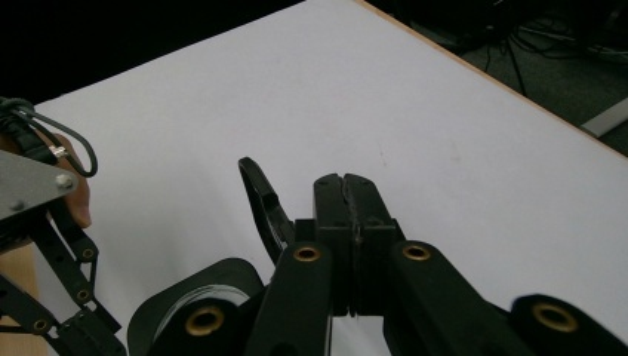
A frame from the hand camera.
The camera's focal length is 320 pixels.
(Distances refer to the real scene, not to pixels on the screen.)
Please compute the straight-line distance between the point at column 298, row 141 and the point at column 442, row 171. 151 millimetres
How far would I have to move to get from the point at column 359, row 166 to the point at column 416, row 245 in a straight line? 258 millimetres
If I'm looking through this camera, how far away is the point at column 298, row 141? 351 millimetres
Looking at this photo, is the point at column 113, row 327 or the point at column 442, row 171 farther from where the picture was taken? The point at column 442, row 171
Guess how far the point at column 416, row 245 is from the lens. 72 millimetres
